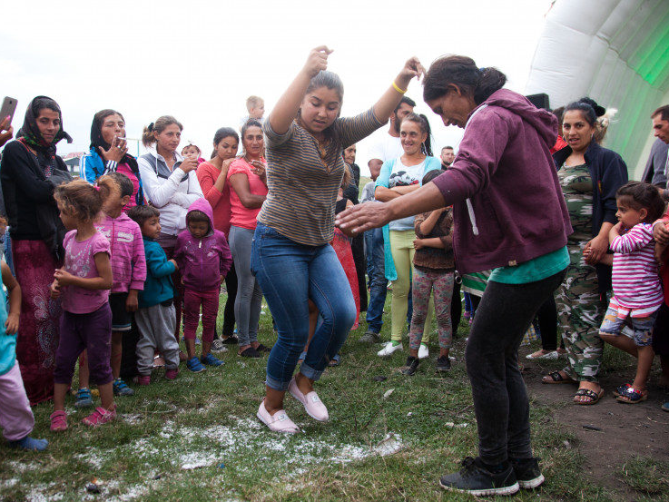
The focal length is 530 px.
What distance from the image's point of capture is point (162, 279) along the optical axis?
4.57m

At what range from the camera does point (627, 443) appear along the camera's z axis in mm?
3169

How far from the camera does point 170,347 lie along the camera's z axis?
451 centimetres

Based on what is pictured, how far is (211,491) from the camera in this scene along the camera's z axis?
252cm

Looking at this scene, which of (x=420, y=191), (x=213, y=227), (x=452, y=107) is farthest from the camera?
(x=213, y=227)

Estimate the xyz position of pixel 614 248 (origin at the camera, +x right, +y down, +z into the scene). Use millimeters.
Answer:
(1999, -20, 3886)

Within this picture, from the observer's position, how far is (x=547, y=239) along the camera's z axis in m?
2.37

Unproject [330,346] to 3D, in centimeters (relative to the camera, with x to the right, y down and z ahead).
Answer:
(-3, 60, 335)

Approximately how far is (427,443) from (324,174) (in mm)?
1721

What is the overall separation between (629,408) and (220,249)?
3.62 meters

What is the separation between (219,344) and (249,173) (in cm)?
192

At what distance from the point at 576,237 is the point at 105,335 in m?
3.56

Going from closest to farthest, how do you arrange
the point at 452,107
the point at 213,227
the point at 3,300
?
the point at 452,107
the point at 3,300
the point at 213,227

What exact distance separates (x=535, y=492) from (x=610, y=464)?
1.98 feet

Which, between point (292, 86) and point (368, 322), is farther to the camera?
point (368, 322)

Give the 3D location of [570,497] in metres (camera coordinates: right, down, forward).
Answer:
(1.11, 1.16, 2.56)

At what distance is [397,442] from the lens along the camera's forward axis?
319 cm

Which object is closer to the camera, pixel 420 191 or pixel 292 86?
pixel 420 191

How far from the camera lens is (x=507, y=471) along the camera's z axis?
2.56m

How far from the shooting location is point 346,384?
432 cm

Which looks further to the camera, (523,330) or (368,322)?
(368,322)

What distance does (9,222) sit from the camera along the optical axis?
11.9ft

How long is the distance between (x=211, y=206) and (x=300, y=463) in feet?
10.7
